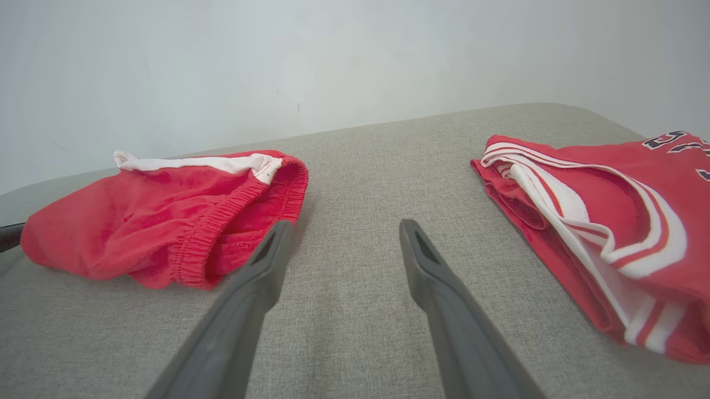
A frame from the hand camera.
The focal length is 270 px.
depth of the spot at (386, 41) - 47.5 cm.
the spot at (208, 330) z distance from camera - 6.1 cm.
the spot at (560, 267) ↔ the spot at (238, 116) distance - 56.8 cm.
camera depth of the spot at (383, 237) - 19.6 cm.
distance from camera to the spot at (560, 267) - 15.6 cm.
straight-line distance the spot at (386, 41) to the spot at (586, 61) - 37.7 cm.
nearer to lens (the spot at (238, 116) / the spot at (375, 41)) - The spot at (375, 41).
